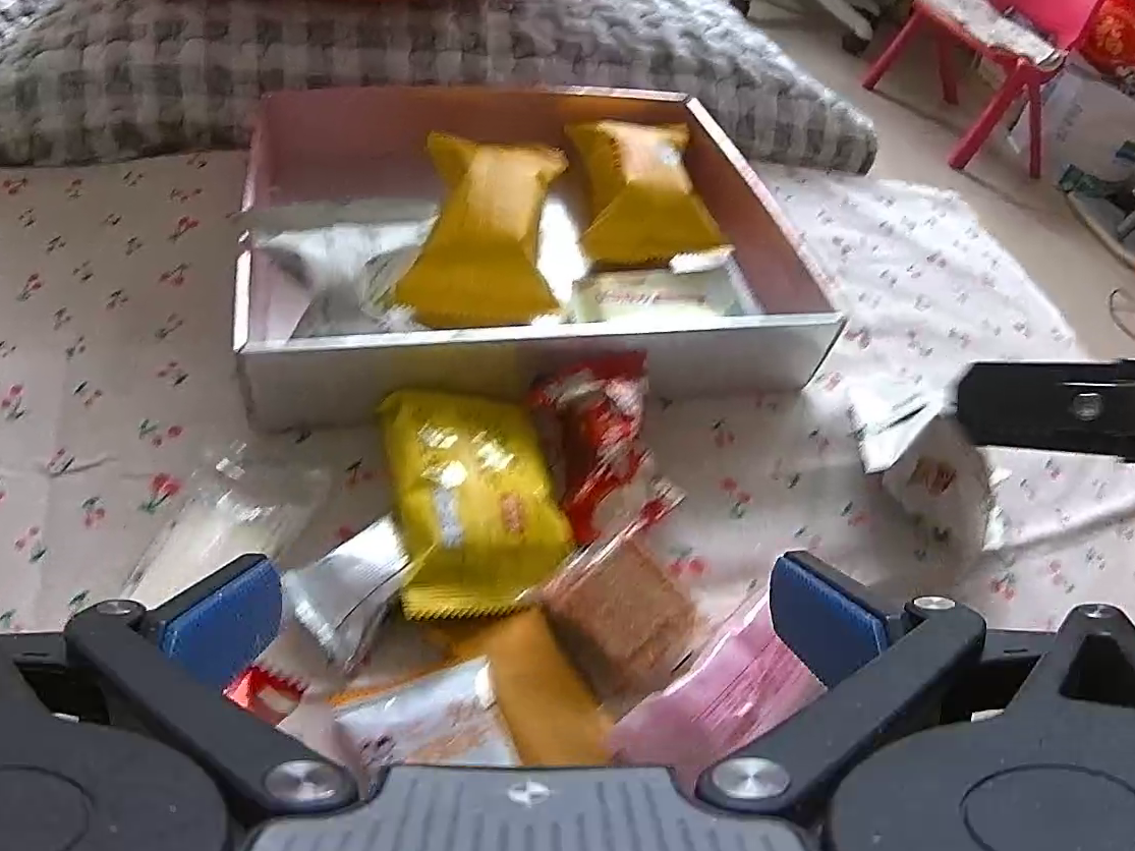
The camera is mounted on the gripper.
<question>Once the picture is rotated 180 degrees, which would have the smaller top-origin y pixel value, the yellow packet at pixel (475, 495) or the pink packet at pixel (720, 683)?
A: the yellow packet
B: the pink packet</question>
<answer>B</answer>
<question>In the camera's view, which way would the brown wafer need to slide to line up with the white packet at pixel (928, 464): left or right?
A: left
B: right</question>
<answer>B</answer>
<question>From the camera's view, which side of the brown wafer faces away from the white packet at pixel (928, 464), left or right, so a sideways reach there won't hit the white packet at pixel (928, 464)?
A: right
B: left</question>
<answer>B</answer>
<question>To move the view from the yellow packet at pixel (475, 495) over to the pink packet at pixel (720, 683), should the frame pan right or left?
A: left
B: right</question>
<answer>B</answer>
